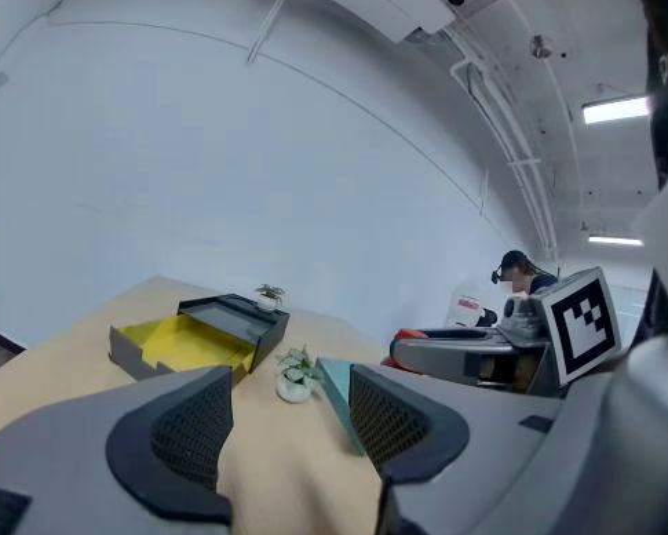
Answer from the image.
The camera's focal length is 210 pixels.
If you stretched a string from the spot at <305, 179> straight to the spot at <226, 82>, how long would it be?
around 71.9 cm
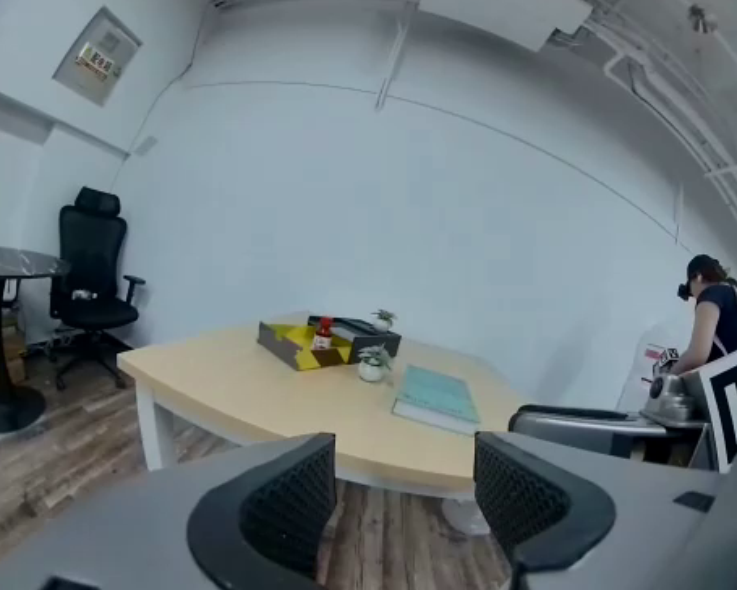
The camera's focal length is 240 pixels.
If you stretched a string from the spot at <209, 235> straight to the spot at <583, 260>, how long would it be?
around 240.3 cm
